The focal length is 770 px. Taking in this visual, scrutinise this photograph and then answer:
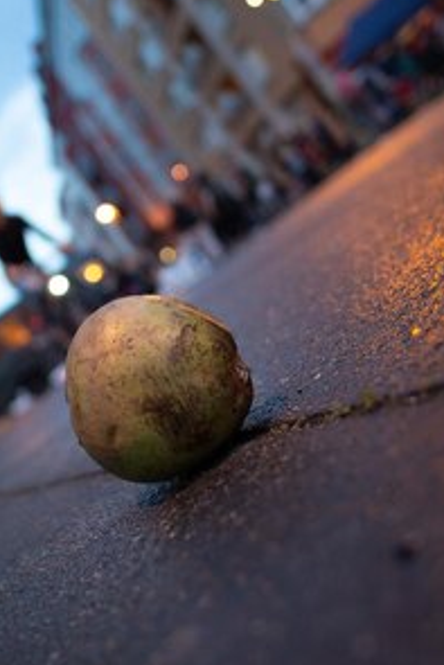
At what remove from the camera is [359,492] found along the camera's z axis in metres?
1.27

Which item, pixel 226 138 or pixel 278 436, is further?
pixel 226 138

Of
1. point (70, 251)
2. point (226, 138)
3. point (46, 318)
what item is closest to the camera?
point (70, 251)

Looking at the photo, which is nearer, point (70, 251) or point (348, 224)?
point (348, 224)

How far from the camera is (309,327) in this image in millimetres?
2738

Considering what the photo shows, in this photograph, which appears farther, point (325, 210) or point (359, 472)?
point (325, 210)

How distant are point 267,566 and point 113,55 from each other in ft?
155

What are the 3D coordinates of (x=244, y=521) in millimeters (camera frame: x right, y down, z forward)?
(39, 350, 1429)

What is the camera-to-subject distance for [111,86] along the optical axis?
5043 cm

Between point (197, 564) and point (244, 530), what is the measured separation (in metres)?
0.10

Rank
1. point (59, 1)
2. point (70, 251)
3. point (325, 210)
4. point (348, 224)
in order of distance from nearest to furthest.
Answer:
point (348, 224) < point (325, 210) < point (70, 251) < point (59, 1)

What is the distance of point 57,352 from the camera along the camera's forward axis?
16.8 metres

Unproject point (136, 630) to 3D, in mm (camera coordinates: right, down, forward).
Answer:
(-145, 502, 1283)

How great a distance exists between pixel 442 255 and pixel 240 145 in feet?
124

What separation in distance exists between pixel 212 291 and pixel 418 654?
25.4 ft

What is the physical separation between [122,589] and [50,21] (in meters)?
62.9

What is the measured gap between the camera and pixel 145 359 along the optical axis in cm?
167

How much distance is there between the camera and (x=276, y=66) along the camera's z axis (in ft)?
105

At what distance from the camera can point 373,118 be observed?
21.0 meters

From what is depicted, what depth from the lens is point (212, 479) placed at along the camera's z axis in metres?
1.77

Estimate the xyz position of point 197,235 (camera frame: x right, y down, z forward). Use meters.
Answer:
(-0.73, -2.70, 21.66)

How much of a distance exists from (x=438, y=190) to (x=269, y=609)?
2.79 meters

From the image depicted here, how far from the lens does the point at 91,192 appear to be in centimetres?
6244
